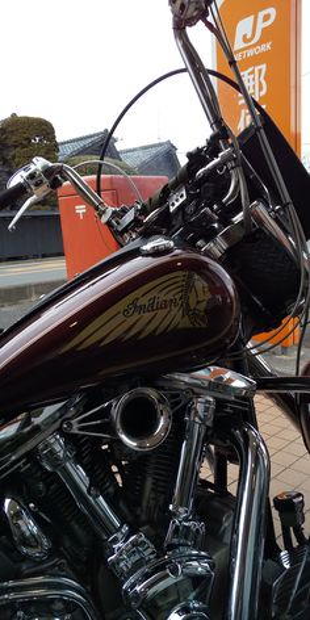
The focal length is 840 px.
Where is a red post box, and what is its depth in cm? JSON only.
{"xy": [89, 225], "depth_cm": 439.5}
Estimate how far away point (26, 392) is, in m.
1.847
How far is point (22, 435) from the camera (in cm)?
187.1
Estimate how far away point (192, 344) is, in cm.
191.8
